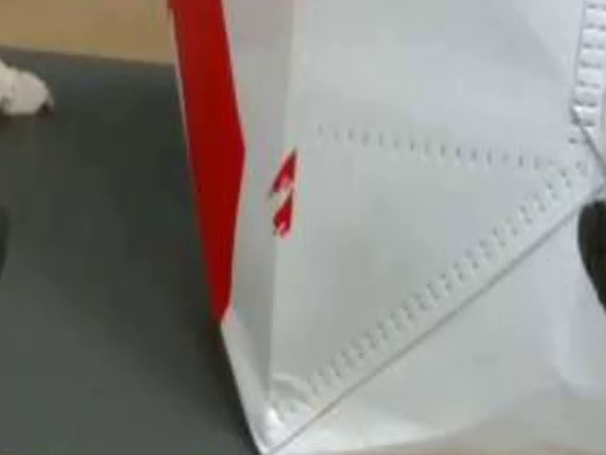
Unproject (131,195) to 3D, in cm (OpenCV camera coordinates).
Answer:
(-10.1, -1.4, 40.1)

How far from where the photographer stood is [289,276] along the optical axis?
24.5 centimetres

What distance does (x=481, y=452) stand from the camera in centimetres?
27.7

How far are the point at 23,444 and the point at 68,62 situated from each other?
1.243ft

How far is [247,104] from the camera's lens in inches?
9.68

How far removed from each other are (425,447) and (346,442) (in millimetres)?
33

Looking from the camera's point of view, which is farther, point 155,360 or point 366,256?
point 155,360

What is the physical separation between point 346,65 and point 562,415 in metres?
0.14

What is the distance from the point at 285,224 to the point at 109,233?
0.16 m

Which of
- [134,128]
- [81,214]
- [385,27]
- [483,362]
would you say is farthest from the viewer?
[134,128]

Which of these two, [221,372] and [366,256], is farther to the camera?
[221,372]

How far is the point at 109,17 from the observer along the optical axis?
696mm

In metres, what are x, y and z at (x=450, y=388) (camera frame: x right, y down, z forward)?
(0.054, 0.045, 0.265)

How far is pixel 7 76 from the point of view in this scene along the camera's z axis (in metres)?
0.48

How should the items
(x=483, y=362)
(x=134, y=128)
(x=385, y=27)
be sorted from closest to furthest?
(x=385, y=27)
(x=483, y=362)
(x=134, y=128)

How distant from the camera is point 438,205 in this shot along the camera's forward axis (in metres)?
0.24

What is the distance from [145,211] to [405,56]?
0.21 m

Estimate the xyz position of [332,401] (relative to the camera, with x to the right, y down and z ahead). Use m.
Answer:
(0.010, 0.047, 0.256)

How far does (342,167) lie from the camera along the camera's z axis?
0.779 feet

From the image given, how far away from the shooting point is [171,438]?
259mm

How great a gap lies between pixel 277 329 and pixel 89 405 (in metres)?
0.08

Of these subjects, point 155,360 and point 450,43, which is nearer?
point 450,43

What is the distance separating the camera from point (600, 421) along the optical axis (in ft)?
0.91
